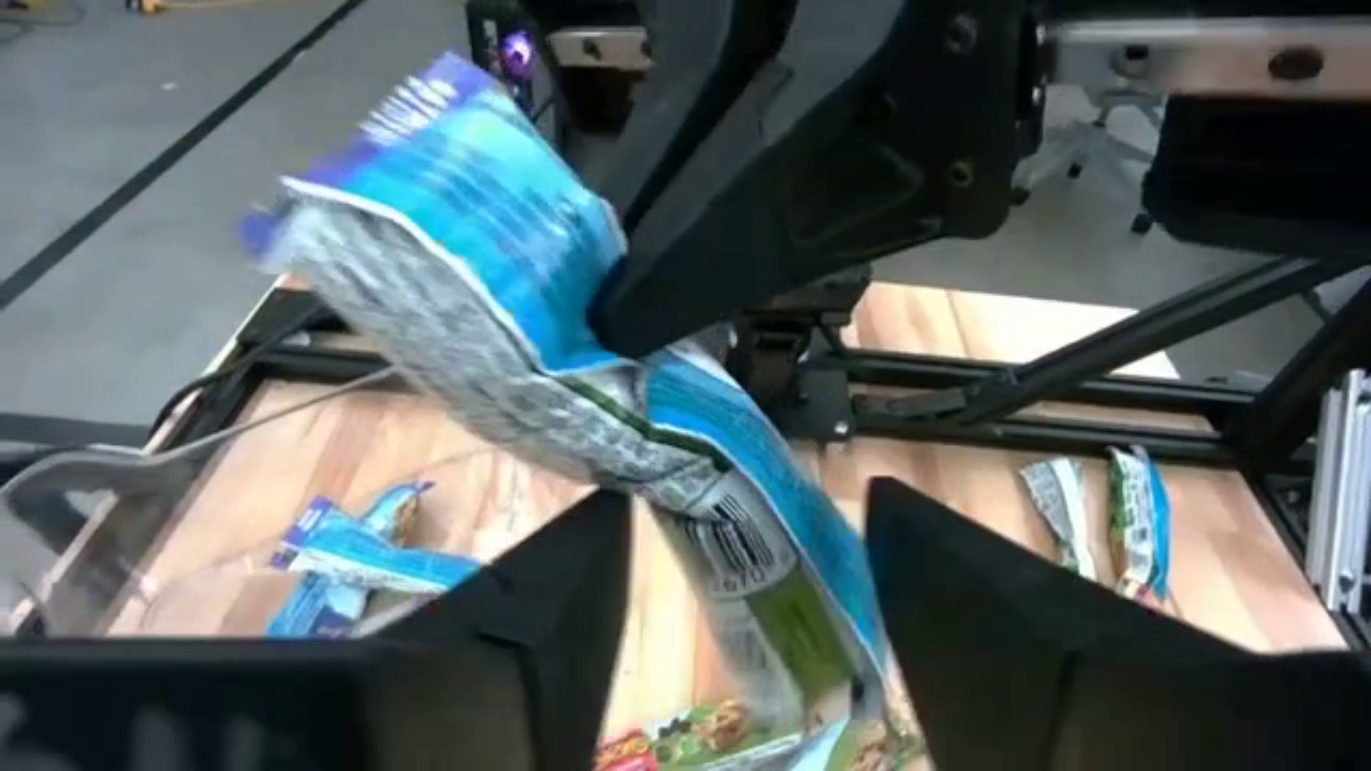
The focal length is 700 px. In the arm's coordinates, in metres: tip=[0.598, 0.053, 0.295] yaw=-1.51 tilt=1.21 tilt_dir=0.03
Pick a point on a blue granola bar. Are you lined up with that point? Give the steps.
Blue granola bar: pixel (536, 300)
Where the gripper would land if lowered straight down: (754, 516)
Error right in the image ≈ -0.034 m
Error up in the image ≈ 0.007 m
Image right, in the arm's axes = (cos(yaw), sin(yaw)) = (cos(-1.51), sin(-1.51)) = (0.061, -0.998)
Image up, in the arm's axes = (-sin(yaw), cos(yaw)) = (0.998, 0.061)
Move = error right × image right + error up × image up = -0.034 × (0.061, -0.998) + 0.007 × (0.998, 0.061) = (0.005, 0.034) m
New position = tip + move = (0.598, 0.053) + (0.005, 0.034) = (0.603, 0.087) m
Length of the move = √(0.005² + 0.034²) = 0.034 m
Lined up (within 0.02 m)? 0.034 ≥ 0.02, so no
